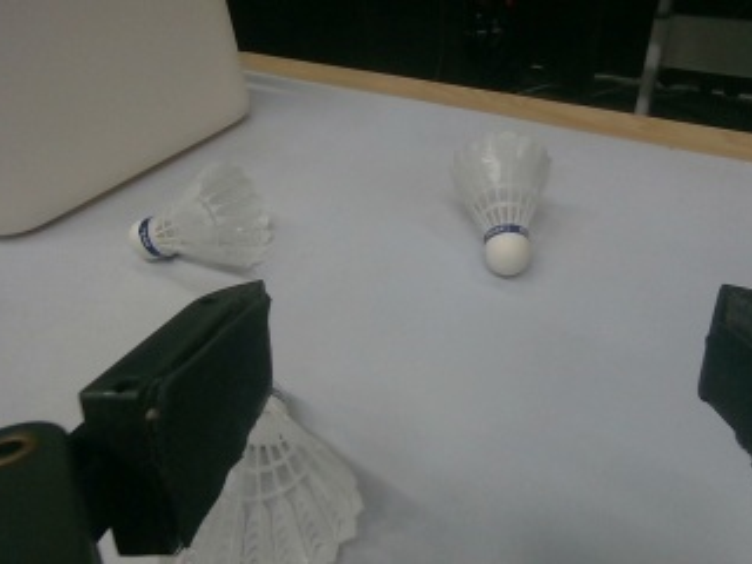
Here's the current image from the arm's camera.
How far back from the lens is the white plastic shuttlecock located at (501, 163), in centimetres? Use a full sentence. The range from the camera to the white plastic shuttlecock located at (501, 163) is 30 cm.
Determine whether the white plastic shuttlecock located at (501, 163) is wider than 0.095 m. no
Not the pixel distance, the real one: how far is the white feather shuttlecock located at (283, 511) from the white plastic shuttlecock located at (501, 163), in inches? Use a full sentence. Going straight from the white feather shuttlecock located at (283, 511) to the white plastic shuttlecock located at (501, 163) covers 8 in.
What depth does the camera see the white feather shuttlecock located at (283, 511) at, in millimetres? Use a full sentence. The distance between the lens and the white feather shuttlecock located at (283, 511) is 194 mm.
